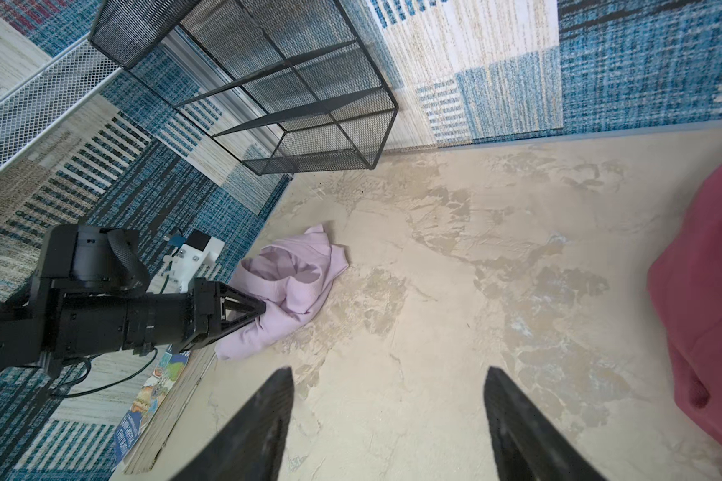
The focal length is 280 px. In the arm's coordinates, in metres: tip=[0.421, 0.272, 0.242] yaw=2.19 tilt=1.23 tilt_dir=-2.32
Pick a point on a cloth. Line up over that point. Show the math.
Cloth: pixel (295, 278)
Spot straight below the gripper: (509, 446)
Offset right in the picture ~ -0.248 m
Offset up in the picture ~ 0.201 m
Picture right, in the arm's axes = (cos(yaw), sin(yaw)) = (cos(2.19), sin(2.19)) = (-0.580, 0.814)
Picture up, in the arm's axes = (-sin(yaw), cos(yaw)) = (-0.814, -0.580)
Move = offset right * picture right + offset up * picture up = -0.248 * (-0.580, 0.814) + 0.201 * (-0.814, -0.580) = (-0.020, -0.318) m
New position = tip + move = (0.421, 0.272) + (-0.020, -0.318) = (0.401, -0.046) m
Length of the move = sqrt((-0.020)**2 + (-0.318)**2) = 0.319 m
Lined up before the move (within 0.02 m)? 0.319 >= 0.02, so no
